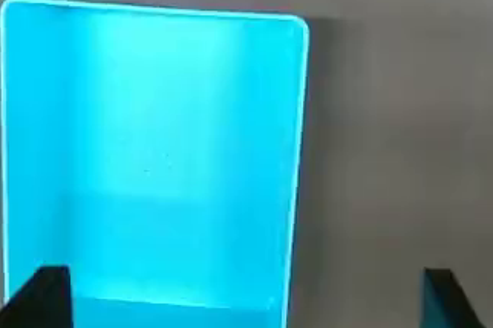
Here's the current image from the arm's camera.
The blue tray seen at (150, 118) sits 17.1 in from the gripper's fingertips.
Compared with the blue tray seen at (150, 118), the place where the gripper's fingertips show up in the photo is lower.
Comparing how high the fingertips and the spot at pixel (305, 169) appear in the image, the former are lower.
